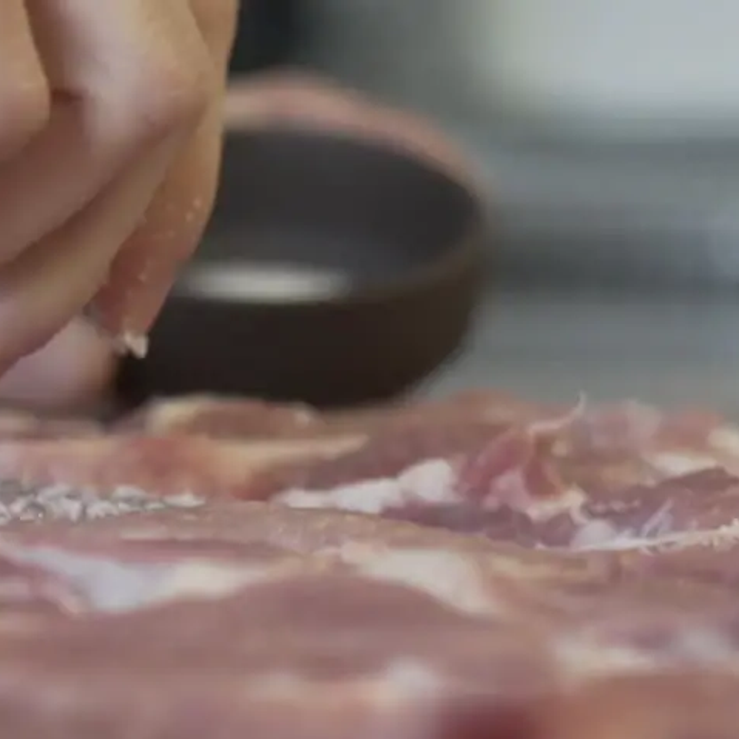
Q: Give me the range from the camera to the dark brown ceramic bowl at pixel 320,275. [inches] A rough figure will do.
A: 25in
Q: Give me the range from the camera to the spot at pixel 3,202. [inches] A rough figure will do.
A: 18in
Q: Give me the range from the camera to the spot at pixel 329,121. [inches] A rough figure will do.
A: 25in
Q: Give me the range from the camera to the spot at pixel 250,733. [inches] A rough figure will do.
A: 15in
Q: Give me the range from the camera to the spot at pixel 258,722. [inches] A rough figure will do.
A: 15in
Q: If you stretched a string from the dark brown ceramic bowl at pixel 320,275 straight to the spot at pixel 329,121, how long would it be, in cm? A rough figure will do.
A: 3cm
